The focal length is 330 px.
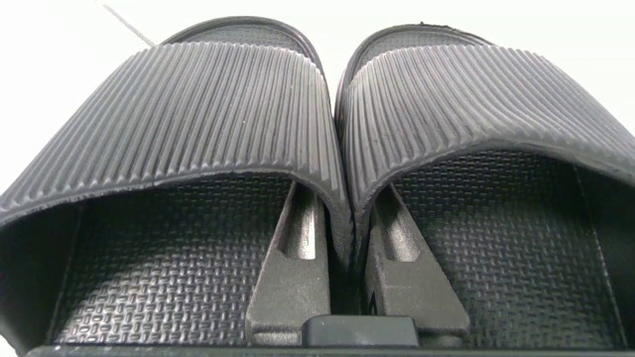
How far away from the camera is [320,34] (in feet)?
1.185

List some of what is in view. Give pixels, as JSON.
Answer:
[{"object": "black slippers", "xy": [228, 109]}]
